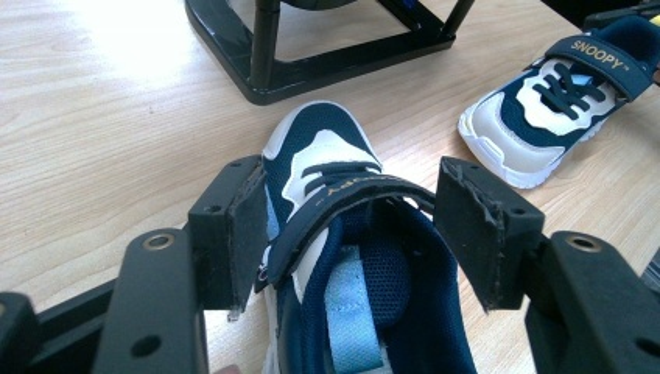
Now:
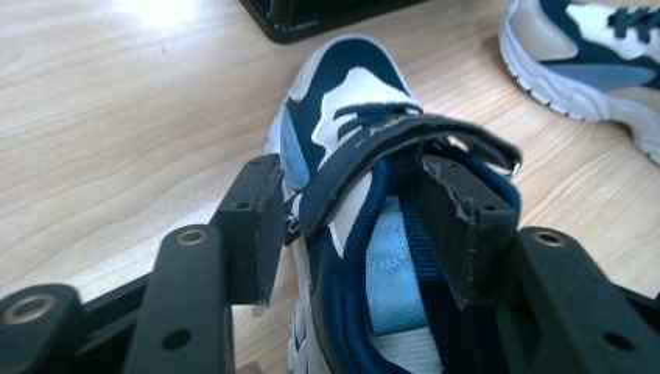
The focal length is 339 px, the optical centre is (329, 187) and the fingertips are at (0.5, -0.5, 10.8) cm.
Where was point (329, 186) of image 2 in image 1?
[293, 240]
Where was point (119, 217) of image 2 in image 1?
[100, 268]
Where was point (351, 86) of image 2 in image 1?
[318, 146]
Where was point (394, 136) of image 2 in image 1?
[346, 197]
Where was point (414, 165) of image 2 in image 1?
[365, 221]
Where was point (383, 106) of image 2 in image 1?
[346, 165]
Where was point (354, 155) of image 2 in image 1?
[314, 211]
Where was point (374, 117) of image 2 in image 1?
[337, 175]
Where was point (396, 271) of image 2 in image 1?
[355, 315]
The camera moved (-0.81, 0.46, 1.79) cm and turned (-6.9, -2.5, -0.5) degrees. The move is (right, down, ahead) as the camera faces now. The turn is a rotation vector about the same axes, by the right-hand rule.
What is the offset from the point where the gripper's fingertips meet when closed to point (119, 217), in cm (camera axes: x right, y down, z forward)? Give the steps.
In image 1: (100, 268)
Lens distortion: small
Without the rotation = (100, 268) rotated by (6.9, 2.5, 0.5) degrees = (125, 222)
Disparity in x = 125 - 119 = 6 px, too small to triangulate
Estimated depth ~ 17.1 cm
Right of the camera = (x - centre x) * depth / focal length = (119 - 329) * 17.1 / 339 = -10.6 cm
Down from the camera = (y - centre y) * depth / focal length = (217 - 187) * 17.1 / 339 = 1.5 cm
Offset = (right, down, depth) - fingertips = (-10.6, 1.5, 17.1) - (0.5, -0.5, 10.8) = (-11.1, 2.0, 6.3) cm
Between the fingers? no
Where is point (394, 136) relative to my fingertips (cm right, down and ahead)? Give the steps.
In image 1: (346, 197)
Lens distortion: small
Without the rotation = (346, 197) rotated by (6.9, 2.5, 0.5) degrees = (361, 156)
Disparity in x = 361 - 394 = -33 px
Pixels from centre = 361 - 329 = 32 px
Depth = (focal length * move right - pixels from centre * move ahead) / disparity = (339 * (-0.81) - 32 * 1.79) / (-33) = (-274.59 - 57.28) / (-33) = -331.87 / (-33) = 10.1 cm
Right of the camera = (x - centre x) * depth / focal length = (394 - 329) * 10.1 / 339 = 1.9 cm
Down from the camera = (y - centre y) * depth / focal length = (136 - 187) * 10.1 / 339 = -1.5 cm
Offset = (right, down, depth) - fingertips = (1.9, -1.5, 10.1) - (0.5, -0.5, 10.8) = (1.4, -1.0, -0.7) cm
Between the fingers? maybe
